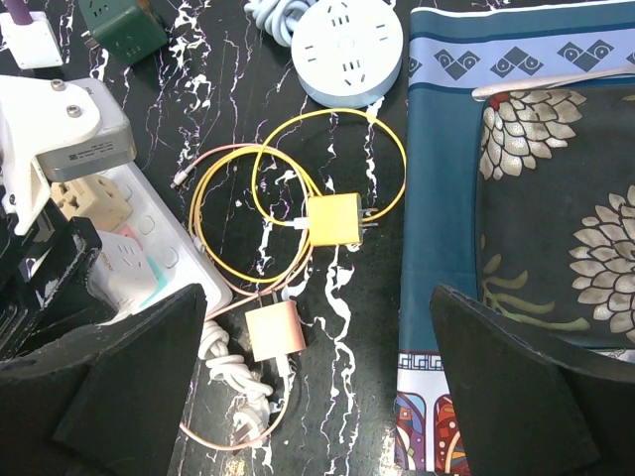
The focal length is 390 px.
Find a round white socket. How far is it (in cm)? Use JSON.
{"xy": [347, 45], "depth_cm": 34.4}
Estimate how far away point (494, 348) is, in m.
0.093
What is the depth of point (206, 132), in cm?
39.7
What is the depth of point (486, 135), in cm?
31.0
